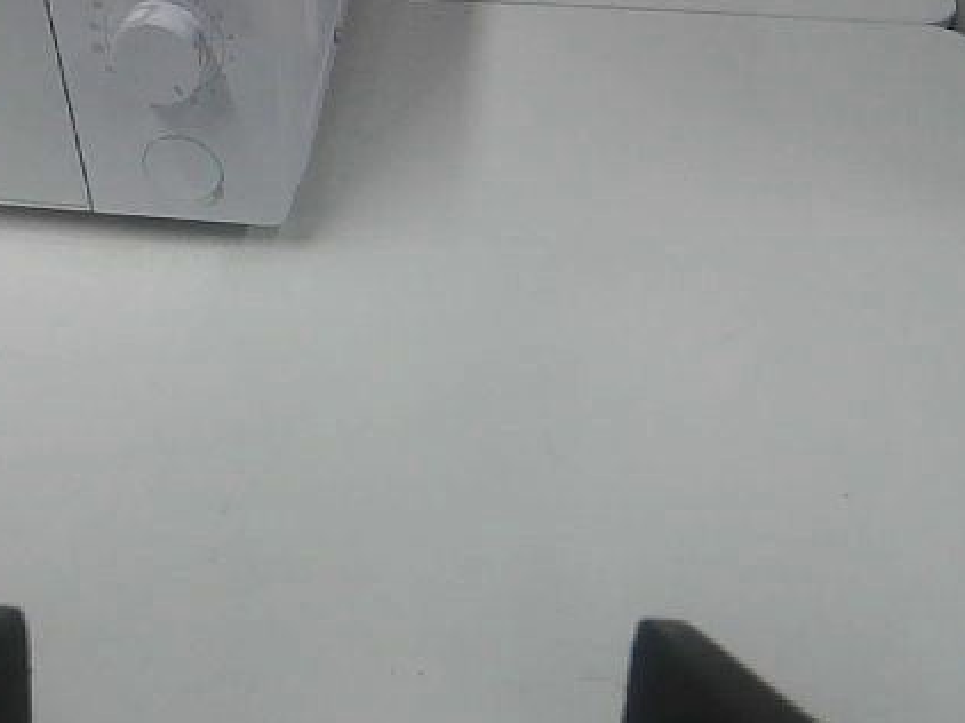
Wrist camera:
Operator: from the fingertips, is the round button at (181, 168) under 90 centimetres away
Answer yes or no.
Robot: Yes.
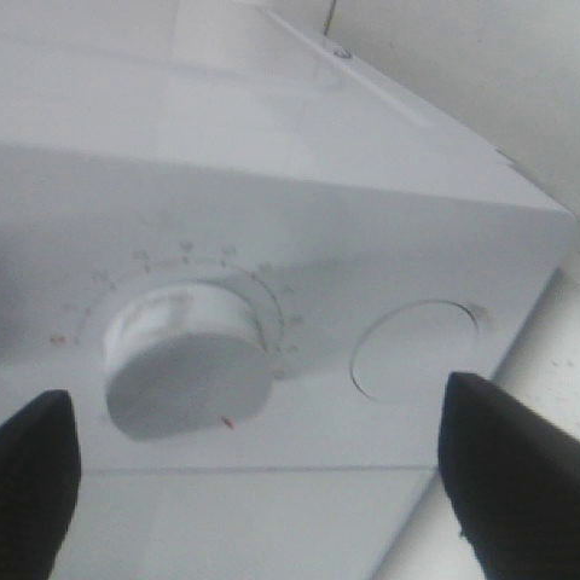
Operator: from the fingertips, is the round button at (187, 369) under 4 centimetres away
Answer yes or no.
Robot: Yes.
